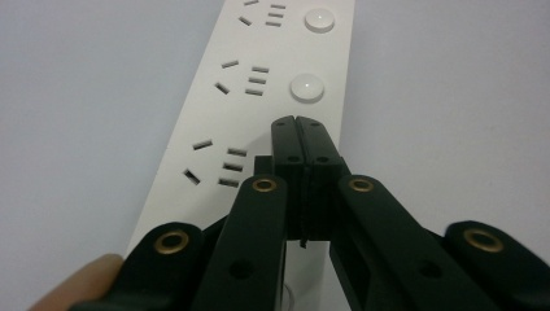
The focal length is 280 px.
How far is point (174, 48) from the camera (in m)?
0.174
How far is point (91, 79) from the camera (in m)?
0.165
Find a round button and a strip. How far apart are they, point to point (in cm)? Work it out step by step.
Round button: pixel (308, 88), depth ≈ 12.0 cm
Strip: pixel (214, 117), depth ≈ 11.7 cm
Offset in the image plane ≈ 4.1 cm
Depth offset = 12.0 − 11.7 = 0.3 cm
Straight-line distance = √(offset in the image plane² + depth offset²) = √(4.1² + 0.3²) = 4.1 cm
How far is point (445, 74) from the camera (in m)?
0.164
